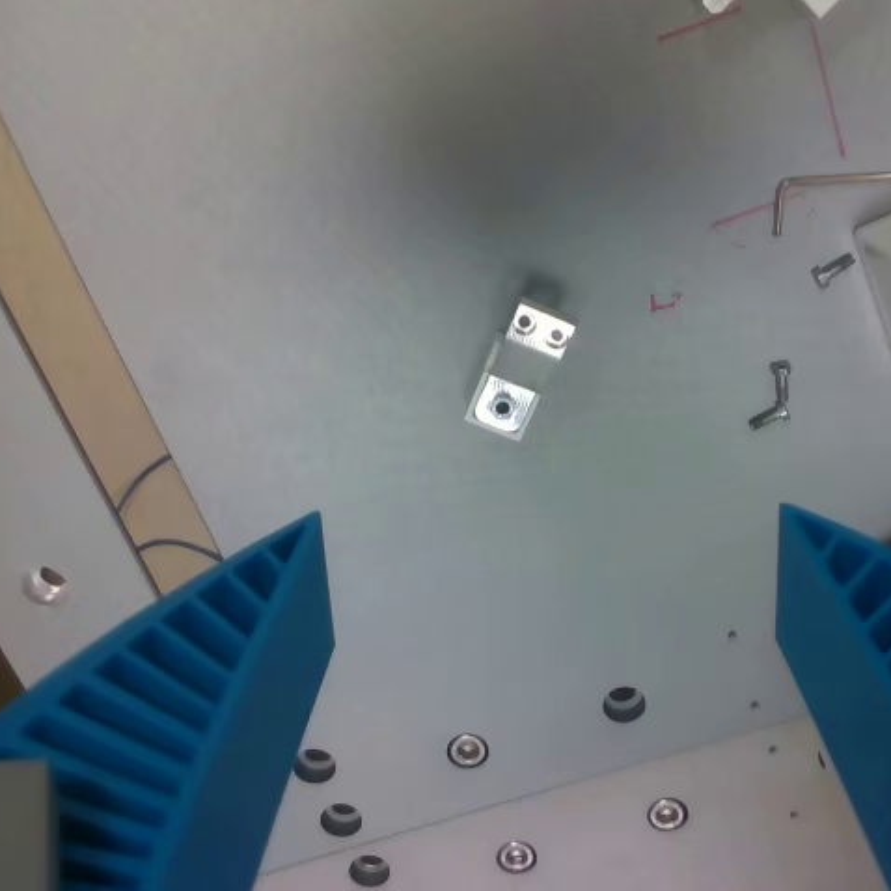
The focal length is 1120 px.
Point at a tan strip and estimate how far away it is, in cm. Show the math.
Pixel: (43, 295)
Edge pixels: (9, 317), (81, 281)
Size in pixels = √((81 − 9)² + (317 − 281)²) = 80 px
Physical size ≈ 2.4 cm
Distance = focal length × physical size ÷ size in pixels = 1120 × 2.4 ÷ 80 = 33.6 cm
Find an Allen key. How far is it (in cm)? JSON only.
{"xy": [854, 178], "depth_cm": 32.0}
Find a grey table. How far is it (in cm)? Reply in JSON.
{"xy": [314, 278], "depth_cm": 32.6}
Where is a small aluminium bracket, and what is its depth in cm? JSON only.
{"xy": [520, 366], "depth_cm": 32.7}
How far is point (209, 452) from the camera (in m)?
0.347
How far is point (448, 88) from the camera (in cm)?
30.7
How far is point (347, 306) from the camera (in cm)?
33.0
